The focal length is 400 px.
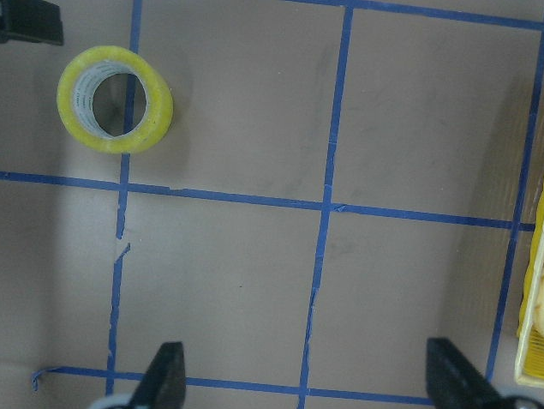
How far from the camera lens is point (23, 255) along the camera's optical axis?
0.48 metres

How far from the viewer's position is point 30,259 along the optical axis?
48.5 cm

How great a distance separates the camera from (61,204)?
1.573ft

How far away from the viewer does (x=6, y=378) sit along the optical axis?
0.50m

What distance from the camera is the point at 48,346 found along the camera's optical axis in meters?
0.49

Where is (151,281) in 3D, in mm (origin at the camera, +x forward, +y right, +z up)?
(491, -149, -95)

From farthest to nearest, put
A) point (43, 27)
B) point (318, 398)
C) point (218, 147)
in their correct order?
point (318, 398) > point (218, 147) > point (43, 27)

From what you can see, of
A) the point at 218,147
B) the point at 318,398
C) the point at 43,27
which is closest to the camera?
the point at 43,27

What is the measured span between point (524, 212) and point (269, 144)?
327 mm

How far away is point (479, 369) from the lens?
510 millimetres

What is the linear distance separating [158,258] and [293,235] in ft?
0.55

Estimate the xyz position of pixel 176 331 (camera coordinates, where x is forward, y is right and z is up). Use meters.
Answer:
(0.497, -0.120, -0.159)

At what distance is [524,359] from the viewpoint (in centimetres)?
43.8

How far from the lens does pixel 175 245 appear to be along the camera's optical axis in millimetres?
487

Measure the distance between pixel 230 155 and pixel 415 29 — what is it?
263 millimetres

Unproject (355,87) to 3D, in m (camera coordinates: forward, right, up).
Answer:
(0.472, 0.099, 0.139)

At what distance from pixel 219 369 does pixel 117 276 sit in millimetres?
173

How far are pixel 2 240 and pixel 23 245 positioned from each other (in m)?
0.03

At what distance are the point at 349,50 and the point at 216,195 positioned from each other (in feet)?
0.76

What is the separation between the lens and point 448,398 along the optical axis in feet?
0.41

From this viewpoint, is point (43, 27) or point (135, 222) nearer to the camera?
point (43, 27)

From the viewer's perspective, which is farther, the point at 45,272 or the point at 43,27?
the point at 45,272
